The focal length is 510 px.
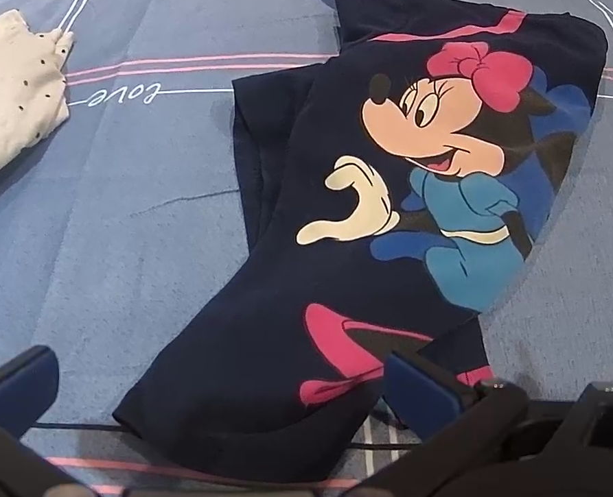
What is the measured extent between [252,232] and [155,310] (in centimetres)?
7.7

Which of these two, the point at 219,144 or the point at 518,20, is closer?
the point at 219,144

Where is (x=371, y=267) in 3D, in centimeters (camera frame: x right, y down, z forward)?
(3.8, 1.1, 29.2)

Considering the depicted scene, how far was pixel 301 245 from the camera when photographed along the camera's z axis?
0.991 ft

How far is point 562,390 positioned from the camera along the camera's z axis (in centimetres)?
24.9

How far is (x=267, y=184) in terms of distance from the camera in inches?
12.96

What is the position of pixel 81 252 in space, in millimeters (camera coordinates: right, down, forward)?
(-145, 3, 306)

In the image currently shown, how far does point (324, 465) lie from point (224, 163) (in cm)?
21.4

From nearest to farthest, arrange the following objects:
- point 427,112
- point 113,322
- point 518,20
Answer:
point 113,322, point 427,112, point 518,20

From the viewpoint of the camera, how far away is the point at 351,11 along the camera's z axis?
1.394 feet

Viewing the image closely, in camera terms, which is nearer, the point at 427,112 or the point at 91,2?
the point at 427,112

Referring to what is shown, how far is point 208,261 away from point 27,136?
0.171 metres

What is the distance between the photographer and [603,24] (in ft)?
1.466

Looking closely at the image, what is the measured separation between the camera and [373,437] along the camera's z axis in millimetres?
234

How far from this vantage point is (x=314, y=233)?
12.11 inches

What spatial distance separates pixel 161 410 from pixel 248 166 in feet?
0.576

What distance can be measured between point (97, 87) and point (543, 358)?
0.402 meters

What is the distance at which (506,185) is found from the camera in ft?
1.048

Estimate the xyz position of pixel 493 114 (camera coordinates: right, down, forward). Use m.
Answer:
(0.141, -0.096, 0.350)

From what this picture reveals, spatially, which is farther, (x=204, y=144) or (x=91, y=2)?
(x=91, y=2)

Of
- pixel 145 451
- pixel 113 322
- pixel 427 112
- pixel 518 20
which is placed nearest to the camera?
pixel 145 451

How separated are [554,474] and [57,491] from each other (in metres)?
0.072

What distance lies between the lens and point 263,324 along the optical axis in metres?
0.271
